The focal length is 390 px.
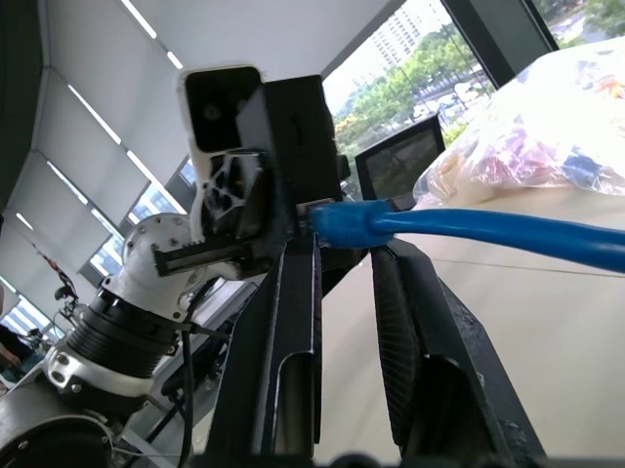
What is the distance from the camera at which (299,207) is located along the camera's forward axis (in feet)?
0.40

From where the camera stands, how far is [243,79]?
19.5 centimetres

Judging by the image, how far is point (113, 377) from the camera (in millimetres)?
232

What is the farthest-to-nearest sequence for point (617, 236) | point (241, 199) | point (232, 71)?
point (232, 71) > point (241, 199) > point (617, 236)

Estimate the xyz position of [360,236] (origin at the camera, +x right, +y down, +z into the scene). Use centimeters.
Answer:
(1.2, 0.0, 8.2)

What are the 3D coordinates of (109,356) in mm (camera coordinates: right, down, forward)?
(-118, 74, 232)

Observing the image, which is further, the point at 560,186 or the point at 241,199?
the point at 560,186

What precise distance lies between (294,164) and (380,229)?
0.05 m

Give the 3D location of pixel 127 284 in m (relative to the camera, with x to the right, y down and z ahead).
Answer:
(-0.110, 0.031, 0.240)

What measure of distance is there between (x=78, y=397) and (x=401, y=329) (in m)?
0.23

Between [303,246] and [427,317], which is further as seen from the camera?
[303,246]

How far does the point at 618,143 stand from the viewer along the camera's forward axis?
327mm

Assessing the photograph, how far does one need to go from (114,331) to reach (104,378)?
28 millimetres

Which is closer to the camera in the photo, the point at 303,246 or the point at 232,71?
the point at 303,246

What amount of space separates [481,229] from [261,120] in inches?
3.25

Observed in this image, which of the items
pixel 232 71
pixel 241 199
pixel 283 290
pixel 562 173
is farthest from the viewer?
pixel 562 173

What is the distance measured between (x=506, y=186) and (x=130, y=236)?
401 mm

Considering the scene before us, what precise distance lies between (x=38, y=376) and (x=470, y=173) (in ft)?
1.53

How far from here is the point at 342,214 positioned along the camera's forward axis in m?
0.09

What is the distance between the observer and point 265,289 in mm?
75

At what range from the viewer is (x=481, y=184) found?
469 mm

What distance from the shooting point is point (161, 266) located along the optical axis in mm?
162

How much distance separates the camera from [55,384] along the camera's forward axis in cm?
22.8
